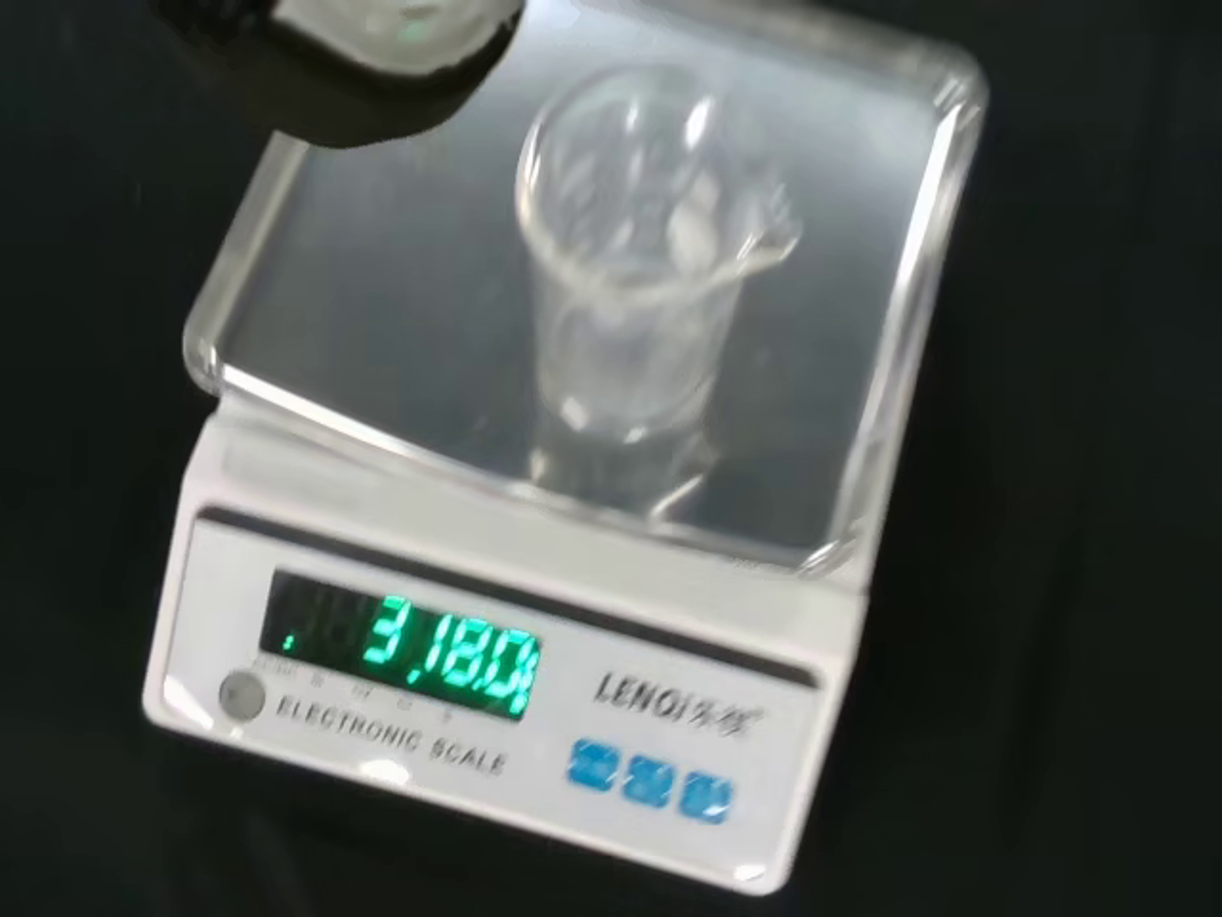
approx. length of the green display (meters): 0.08
depth to the green display (meters): 0.32
